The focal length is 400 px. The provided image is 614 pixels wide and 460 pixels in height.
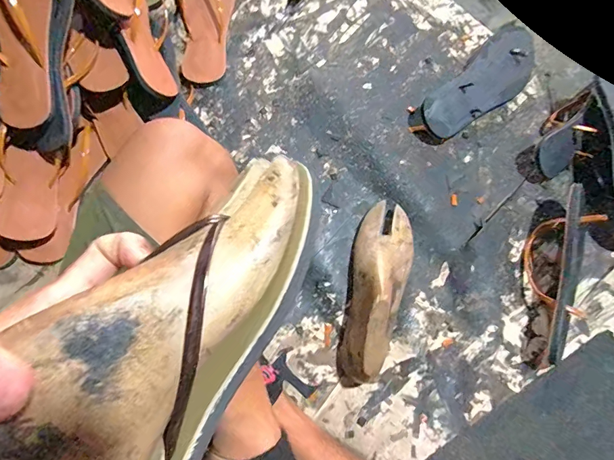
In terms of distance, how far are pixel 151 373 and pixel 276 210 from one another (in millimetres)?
98

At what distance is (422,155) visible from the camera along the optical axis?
622mm

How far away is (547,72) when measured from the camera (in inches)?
26.44

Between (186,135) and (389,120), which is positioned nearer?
(186,135)

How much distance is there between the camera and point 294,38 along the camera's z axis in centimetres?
66.9

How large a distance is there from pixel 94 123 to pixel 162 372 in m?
0.509

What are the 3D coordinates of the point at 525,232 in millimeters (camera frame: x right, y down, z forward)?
(323, 4, 593)

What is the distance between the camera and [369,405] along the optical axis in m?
0.541

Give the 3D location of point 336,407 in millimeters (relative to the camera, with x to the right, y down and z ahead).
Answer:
(39, 236, 535)

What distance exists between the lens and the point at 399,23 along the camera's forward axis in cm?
68.3

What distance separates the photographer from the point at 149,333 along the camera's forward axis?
18.3 centimetres

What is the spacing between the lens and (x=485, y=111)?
0.639 meters

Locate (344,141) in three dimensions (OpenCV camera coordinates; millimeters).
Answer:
(59, -139, 626)

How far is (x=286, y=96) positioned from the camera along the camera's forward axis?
646 millimetres

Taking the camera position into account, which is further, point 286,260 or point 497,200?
point 497,200

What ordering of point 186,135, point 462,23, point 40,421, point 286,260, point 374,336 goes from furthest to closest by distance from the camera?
1. point 462,23
2. point 374,336
3. point 186,135
4. point 286,260
5. point 40,421

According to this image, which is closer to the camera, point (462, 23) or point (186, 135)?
point (186, 135)

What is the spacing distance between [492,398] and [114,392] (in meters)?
0.506

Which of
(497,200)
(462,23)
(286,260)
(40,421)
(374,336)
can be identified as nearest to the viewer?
(40,421)

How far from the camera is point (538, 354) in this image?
0.542 m

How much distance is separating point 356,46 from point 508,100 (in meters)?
0.264

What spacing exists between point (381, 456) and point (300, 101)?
52.3cm

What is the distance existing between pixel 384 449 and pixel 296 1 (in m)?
0.708
